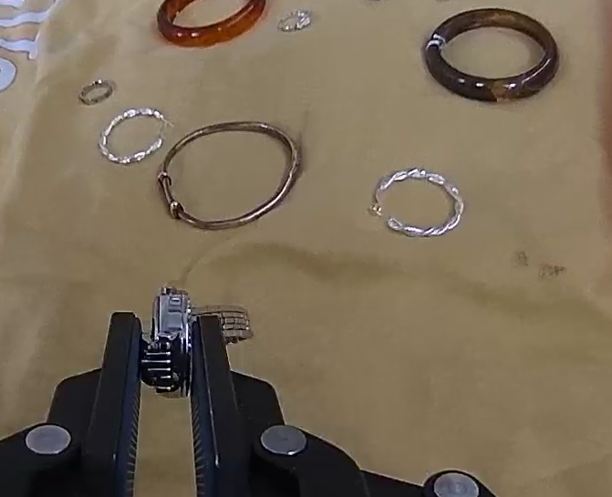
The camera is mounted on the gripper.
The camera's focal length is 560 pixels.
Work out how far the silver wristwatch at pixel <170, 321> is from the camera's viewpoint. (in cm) It's 13 cm away.
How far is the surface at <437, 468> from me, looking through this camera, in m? Approximately 0.18 m.
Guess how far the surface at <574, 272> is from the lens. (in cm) Depth: 21 cm.
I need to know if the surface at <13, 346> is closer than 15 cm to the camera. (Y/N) N.
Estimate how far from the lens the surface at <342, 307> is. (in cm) Its depth is about 22 cm.
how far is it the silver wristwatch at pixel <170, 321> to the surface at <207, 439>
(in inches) I get 2 in.
